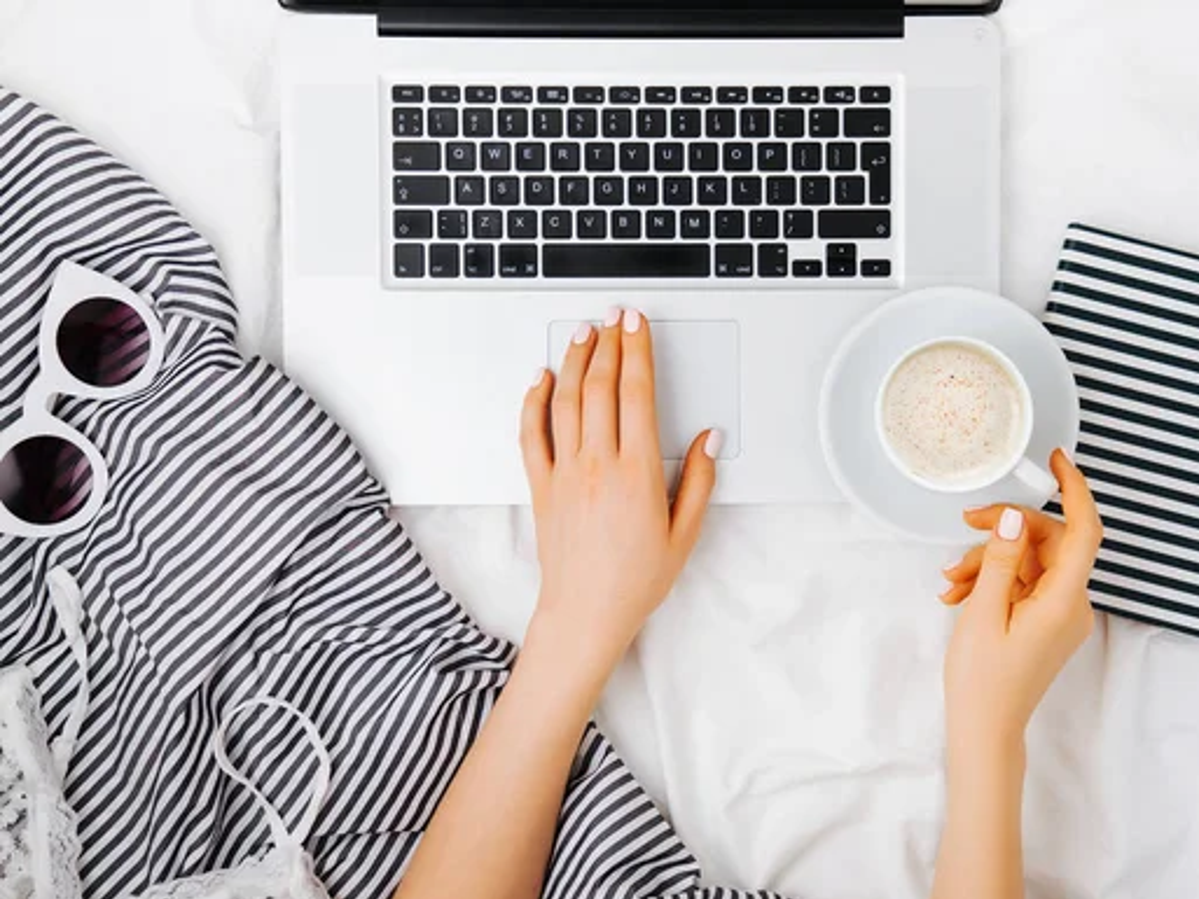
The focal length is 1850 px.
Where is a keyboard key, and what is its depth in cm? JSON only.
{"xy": [627, 260], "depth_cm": 101.1}
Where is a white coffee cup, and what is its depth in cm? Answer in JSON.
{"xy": [996, 468], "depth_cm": 94.4}
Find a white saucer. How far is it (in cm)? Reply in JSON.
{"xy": [877, 363], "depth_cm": 100.1}
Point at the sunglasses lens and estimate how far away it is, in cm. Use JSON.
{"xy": [104, 342], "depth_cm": 102.2}
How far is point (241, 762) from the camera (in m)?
1.024
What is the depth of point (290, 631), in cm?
102.8
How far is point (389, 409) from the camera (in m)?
1.015
